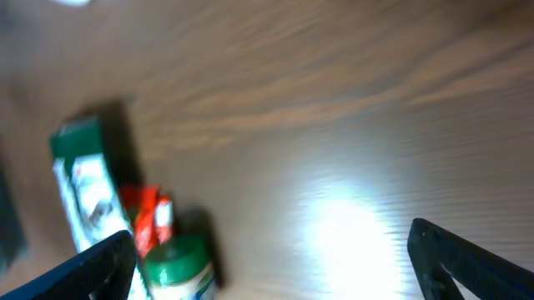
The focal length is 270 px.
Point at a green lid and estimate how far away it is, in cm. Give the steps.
Position in the image: (177, 259)
Edges: (146, 270), (206, 250)
Apparent span = √((206 - 146)² + (270 - 250)²) = 63 px
Actual span ≈ 6.4 cm
Distance from the camera = focal length × actual span / apparent span = 270 × 6.4 / 63 = 27.4 cm
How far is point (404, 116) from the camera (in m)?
0.201
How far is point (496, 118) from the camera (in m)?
0.178
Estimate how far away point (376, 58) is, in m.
0.200
